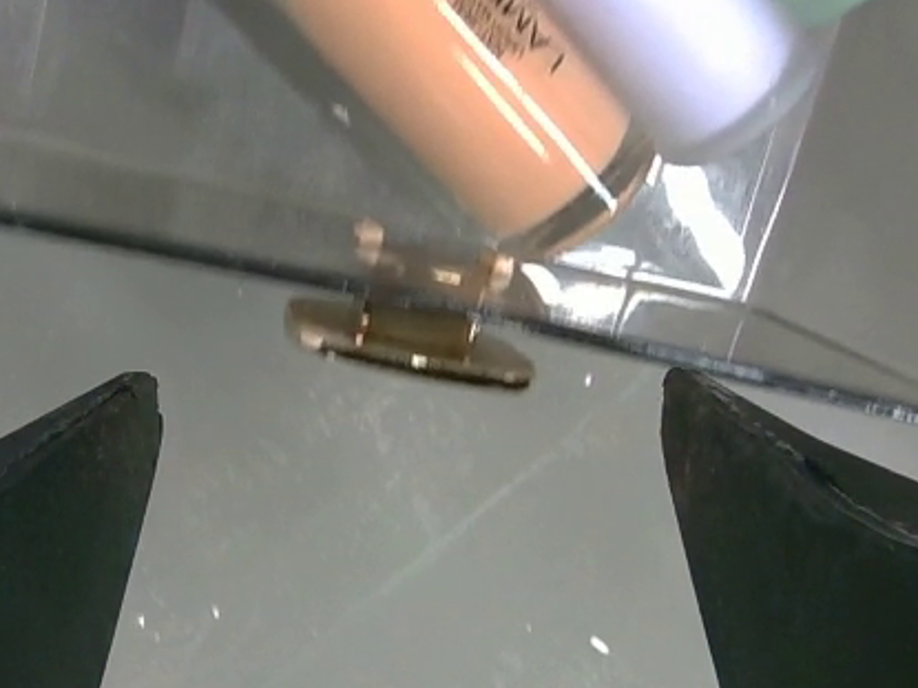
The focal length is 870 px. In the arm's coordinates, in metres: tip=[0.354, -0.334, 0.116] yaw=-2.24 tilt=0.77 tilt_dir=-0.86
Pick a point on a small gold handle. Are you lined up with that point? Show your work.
Small gold handle: pixel (412, 337)
Spot straight below the gripper: (349, 309)
Offset right in the picture ≈ -0.002 m
Offset up in the picture ≈ 0.014 m (as if seen from straight overhead; perspective puts the point's pixel below the landing spot)
Picture right, in the arm's axes = (cos(yaw), sin(yaw)) = (cos(-2.24), sin(-2.24)) = (-0.620, -0.784)
Picture up, in the arm's axes = (-sin(yaw), cos(yaw)) = (0.784, -0.620)
Move = offset right × picture right + offset up × picture up = -0.002 × (-0.620, -0.784) + 0.014 × (0.784, -0.620) = (0.012, -0.007) m
Target = tip + move = (0.354, -0.334) + (0.012, -0.007) = (0.366, -0.341) m
Distance to move = √(0.012² + (-0.007)²) = 0.014 m
Lined up (within 0.02 m)? 0.014 < 0.02, so yes
